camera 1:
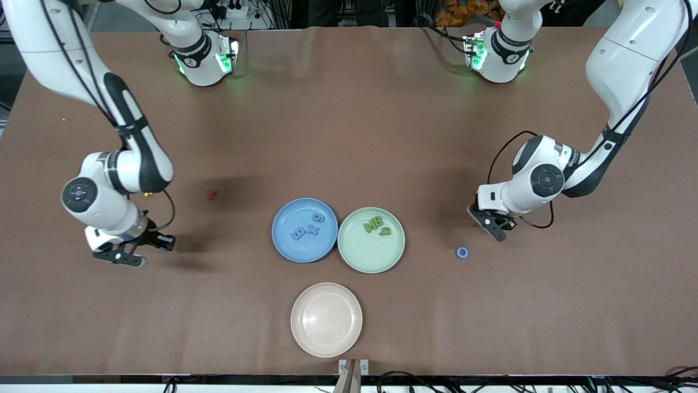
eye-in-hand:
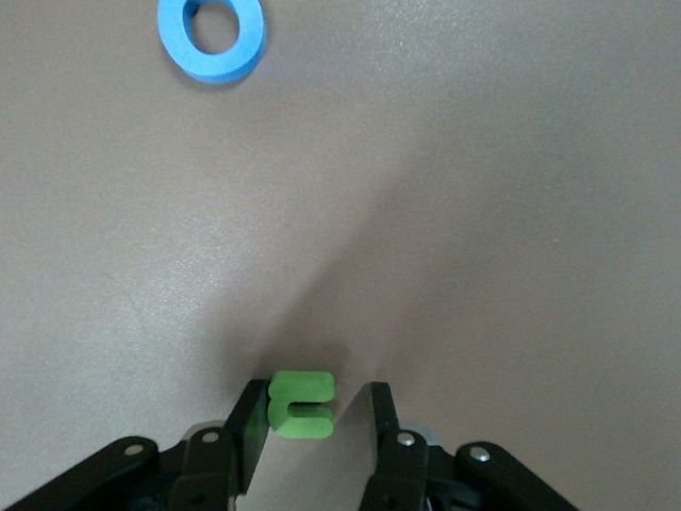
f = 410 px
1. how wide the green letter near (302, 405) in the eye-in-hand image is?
Roughly 23 millimeters.
